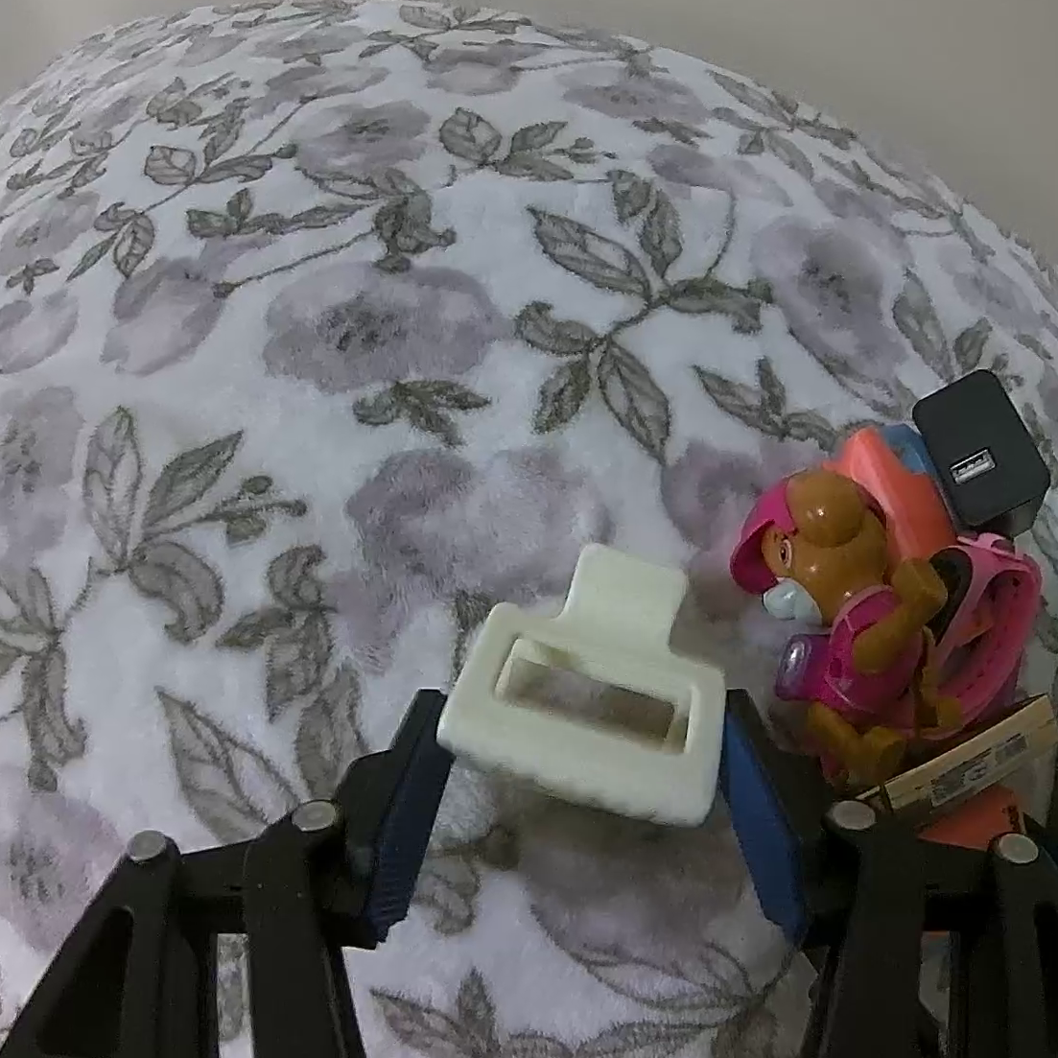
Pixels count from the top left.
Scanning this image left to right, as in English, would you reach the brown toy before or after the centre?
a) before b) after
b
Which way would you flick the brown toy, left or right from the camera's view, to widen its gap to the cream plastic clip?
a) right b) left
a
